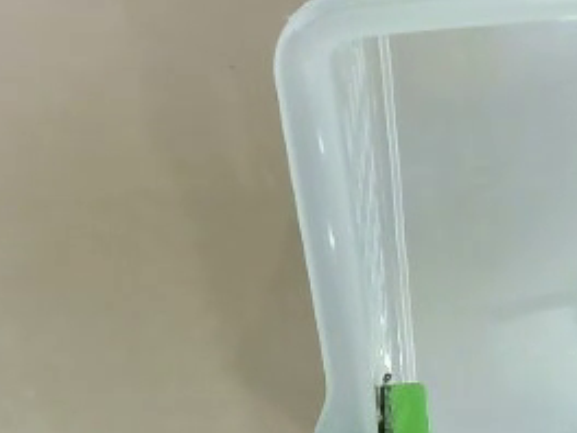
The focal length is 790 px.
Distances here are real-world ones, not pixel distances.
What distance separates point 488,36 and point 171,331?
125mm

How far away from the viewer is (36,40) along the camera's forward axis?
204 millimetres

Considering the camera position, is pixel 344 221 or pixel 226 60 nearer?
pixel 344 221

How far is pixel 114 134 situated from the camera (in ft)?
0.692

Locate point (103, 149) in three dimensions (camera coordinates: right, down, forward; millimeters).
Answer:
(-51, -18, 213)

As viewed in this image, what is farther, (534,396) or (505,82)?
(534,396)

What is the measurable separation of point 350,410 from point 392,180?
86 mm

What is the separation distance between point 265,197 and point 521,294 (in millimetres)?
74

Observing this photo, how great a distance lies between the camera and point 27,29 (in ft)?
0.665

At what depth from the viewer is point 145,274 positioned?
0.227 m

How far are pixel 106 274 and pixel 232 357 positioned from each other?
0.045 metres

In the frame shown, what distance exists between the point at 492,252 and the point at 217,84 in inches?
3.32

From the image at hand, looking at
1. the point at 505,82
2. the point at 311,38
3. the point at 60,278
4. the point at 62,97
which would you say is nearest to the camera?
the point at 311,38

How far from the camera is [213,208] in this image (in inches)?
8.46

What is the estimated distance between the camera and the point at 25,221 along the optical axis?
0.229m

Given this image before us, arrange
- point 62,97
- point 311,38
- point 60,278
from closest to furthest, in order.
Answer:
point 311,38
point 62,97
point 60,278

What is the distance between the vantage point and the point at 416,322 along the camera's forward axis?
0.706ft

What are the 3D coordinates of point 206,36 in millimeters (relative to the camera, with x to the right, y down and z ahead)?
(-21, -45, 195)

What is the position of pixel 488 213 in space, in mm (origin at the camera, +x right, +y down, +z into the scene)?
(52, -1, 201)

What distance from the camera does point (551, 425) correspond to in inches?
8.83

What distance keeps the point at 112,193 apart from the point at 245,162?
0.040m

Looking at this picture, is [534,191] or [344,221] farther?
[534,191]

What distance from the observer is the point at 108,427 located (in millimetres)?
256
